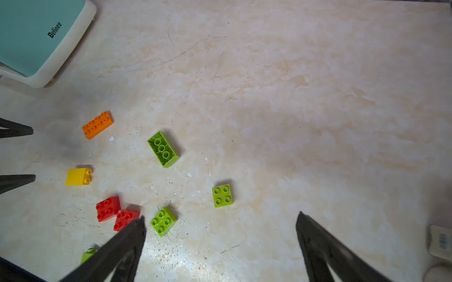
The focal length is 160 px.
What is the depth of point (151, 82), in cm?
38.8
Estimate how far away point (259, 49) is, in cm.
37.5
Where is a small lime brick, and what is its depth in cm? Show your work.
Location: (221, 195)
Edges: (213, 197), (231, 194)
Size in the image = sqrt((231 - 213)**2 + (197 - 194)**2) = 18 px
Real size ~ 3.2 cm
Depth = focal length * real size / size in the image = 160 * 3.2 / 18 = 28.4 cm
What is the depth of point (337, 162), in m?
0.282
